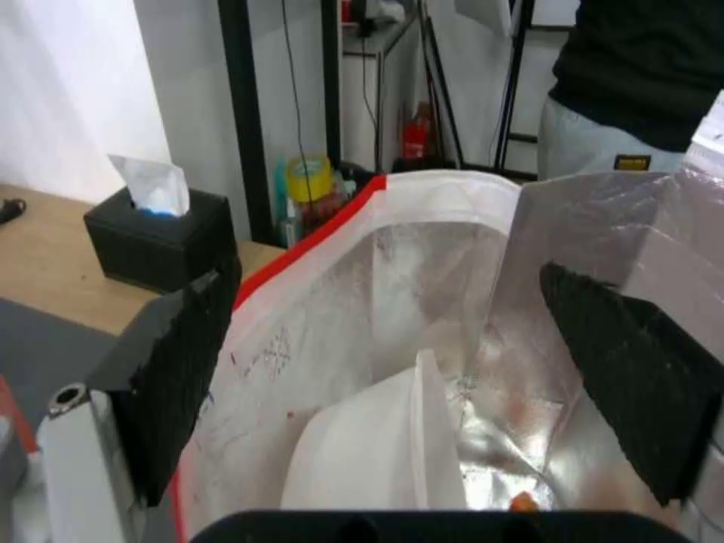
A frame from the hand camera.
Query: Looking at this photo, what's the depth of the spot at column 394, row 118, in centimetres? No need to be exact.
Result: 207 cm.
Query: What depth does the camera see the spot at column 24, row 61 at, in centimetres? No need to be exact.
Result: 69 cm.
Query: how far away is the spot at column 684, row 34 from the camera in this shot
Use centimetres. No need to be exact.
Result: 53 cm.
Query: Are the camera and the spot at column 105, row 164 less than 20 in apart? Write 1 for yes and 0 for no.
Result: 0
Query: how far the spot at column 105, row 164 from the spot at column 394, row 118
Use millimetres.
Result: 1580 mm.
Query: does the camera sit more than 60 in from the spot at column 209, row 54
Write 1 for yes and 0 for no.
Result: 0
